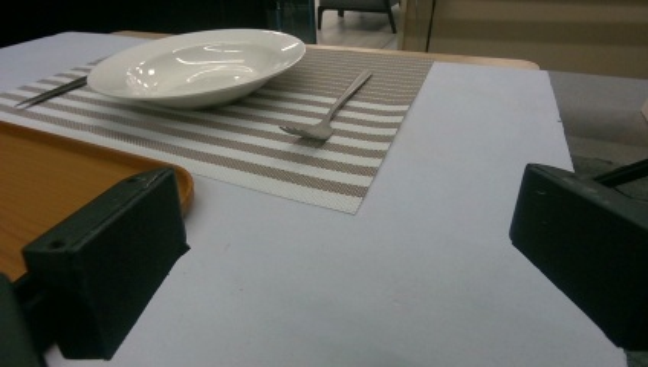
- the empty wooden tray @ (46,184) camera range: 230 mm
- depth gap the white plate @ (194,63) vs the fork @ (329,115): 105 mm
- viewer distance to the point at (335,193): 213 mm
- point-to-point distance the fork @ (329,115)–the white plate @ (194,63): 209 mm
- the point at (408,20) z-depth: 1375 mm
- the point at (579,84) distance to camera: 2032 mm
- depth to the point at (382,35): 3112 mm
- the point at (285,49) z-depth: 365 mm
